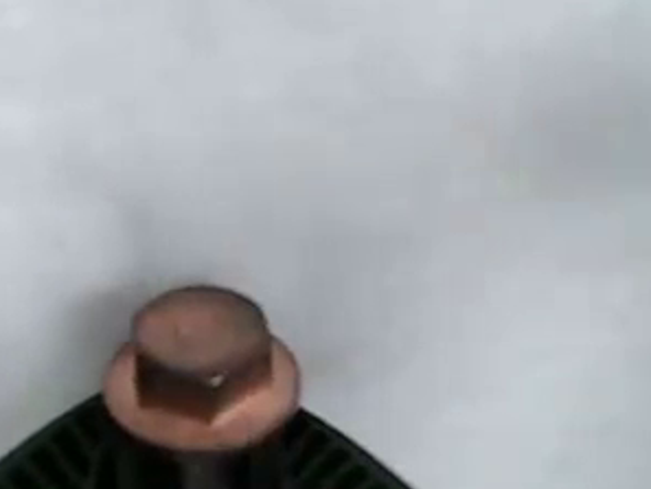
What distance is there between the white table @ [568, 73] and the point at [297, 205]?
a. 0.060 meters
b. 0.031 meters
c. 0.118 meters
b
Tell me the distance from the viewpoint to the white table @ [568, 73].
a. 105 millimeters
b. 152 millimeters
a
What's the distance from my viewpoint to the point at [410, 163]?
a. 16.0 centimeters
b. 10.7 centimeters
b
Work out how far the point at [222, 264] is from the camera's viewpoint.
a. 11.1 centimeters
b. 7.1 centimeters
a
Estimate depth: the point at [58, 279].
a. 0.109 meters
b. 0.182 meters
a
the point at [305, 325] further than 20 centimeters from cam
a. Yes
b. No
b
